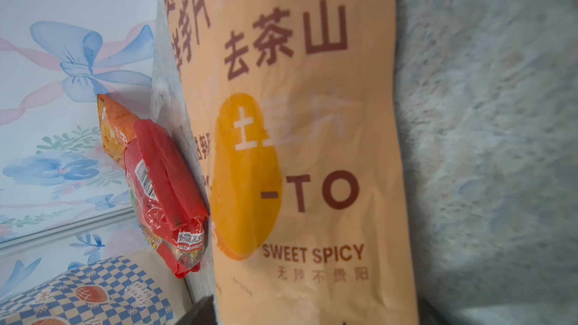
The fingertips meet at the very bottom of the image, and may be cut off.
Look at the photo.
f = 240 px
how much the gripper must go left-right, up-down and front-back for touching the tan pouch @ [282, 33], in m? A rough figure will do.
left: 0.01; up: 0.09; forward: 0.02
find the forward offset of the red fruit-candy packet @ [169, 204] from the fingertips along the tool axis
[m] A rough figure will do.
0.15
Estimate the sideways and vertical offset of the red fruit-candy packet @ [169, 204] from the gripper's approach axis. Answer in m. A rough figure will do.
left: 0.16; down: 0.05
